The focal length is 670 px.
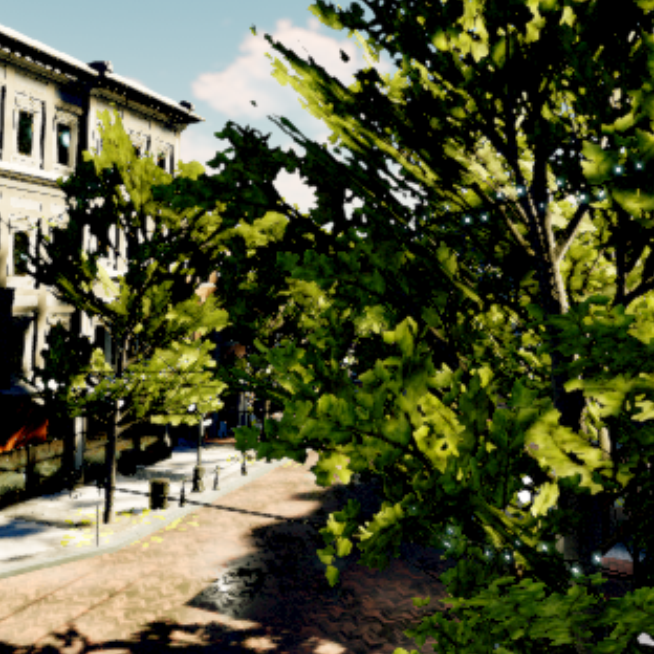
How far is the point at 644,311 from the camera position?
17.9 ft

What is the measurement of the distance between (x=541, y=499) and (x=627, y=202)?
186cm

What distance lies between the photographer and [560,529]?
4.06 m

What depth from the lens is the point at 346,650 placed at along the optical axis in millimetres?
13782

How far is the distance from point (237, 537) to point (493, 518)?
16.9m

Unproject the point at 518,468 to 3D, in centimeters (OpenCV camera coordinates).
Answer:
(109, 79, 390)

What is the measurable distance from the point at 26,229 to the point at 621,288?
2026cm

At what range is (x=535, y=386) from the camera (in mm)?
13887

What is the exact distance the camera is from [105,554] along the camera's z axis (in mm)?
18061

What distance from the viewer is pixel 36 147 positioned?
20946 millimetres

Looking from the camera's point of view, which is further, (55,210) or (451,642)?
(55,210)

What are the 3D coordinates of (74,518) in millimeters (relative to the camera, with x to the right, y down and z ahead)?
(-7469, 5594, 20215)

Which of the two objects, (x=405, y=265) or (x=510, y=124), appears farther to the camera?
(x=405, y=265)

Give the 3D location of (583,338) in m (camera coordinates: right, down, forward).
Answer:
(1.29, 0.05, 3.41)

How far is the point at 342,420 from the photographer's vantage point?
3.19m

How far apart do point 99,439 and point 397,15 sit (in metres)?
22.2

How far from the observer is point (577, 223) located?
5.06 m

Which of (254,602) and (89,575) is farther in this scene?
(89,575)

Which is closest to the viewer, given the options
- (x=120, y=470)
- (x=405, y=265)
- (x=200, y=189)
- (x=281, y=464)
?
(x=200, y=189)

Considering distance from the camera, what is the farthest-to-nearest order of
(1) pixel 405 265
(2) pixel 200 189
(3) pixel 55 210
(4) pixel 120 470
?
1. (4) pixel 120 470
2. (3) pixel 55 210
3. (1) pixel 405 265
4. (2) pixel 200 189

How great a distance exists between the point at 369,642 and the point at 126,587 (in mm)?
5932

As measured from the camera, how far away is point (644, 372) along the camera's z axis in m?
3.50

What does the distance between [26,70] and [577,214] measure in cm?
2001
